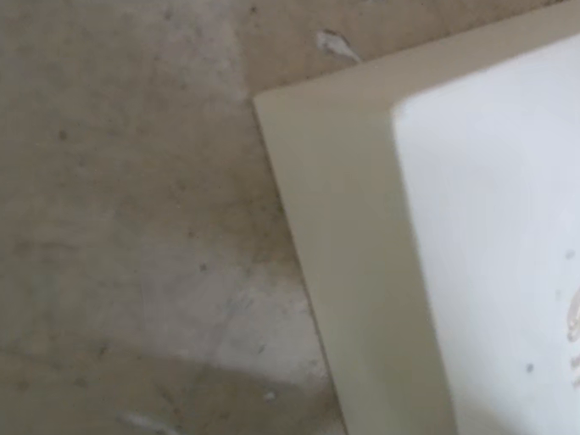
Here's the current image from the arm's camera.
The spot at x=495, y=136 and the spot at x=216, y=309: which one is nearer to the camera?
The spot at x=495, y=136
Is the spot at x=32, y=15 less than 4.4 cm from the camera? Yes or no?
No
How far would I have to move to get from the spot at x=440, y=26 to the spot at x=216, y=309 in a straight line (cm)?
6.3 cm
Measured from the camera, is the spot at x=517, y=377 farther than the spot at x=440, y=26? Yes or no?
No
Where along the depth axis is the spot at x=184, y=192, counting from the camera (cm)?
9.1 cm
Tell me the distance between the camera and the spot at x=117, y=376. (Unit: cm)
9.1 cm
